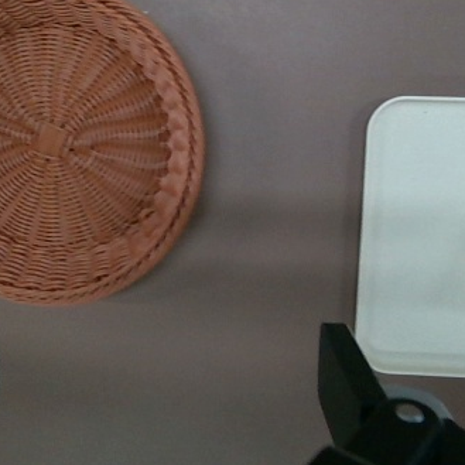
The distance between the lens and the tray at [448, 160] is 0.503 metres.
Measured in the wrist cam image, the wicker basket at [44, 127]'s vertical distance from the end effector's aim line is 0.016 metres up.
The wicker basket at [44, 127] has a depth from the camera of 0.519 metres.
